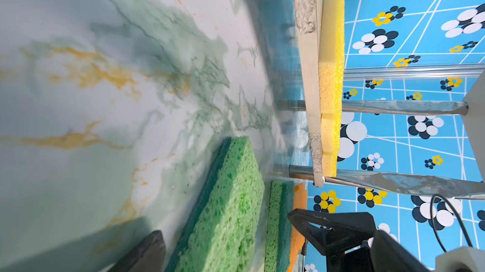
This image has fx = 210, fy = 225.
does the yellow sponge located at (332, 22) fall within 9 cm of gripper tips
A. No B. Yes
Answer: A
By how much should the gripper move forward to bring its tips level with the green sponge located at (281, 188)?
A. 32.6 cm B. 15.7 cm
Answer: B
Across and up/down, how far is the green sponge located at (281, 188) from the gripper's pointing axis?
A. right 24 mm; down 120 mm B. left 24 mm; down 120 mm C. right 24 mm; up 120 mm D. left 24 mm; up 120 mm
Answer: A
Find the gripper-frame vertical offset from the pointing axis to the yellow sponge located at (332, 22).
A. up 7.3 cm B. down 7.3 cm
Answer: A
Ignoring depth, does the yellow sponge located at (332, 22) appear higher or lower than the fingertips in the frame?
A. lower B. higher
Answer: B
